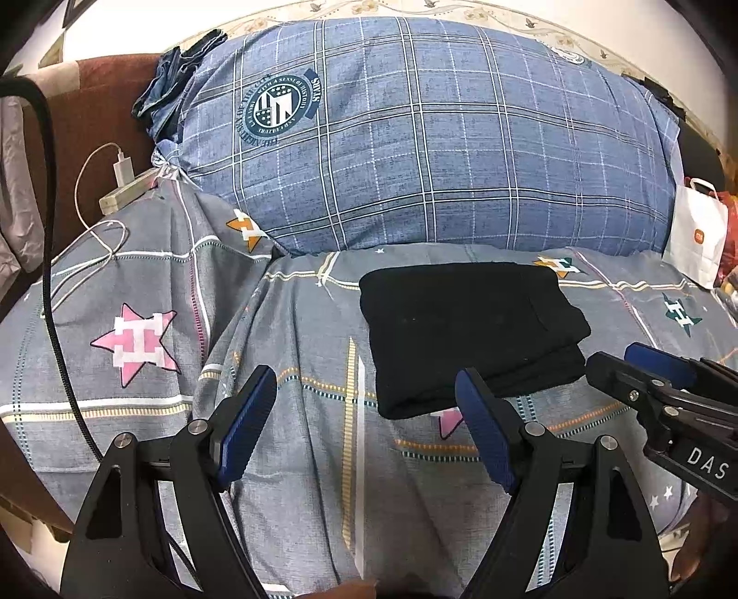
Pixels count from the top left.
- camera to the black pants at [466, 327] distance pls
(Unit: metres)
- Roughly 0.22 metres.
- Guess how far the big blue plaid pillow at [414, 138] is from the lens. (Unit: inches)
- Roughly 16 inches.
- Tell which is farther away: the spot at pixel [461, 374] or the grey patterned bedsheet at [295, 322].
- The grey patterned bedsheet at [295, 322].
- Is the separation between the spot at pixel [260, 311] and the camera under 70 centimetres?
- Yes.
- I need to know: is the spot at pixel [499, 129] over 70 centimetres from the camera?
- No.
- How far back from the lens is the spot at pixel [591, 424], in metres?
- Roughly 0.18 metres.
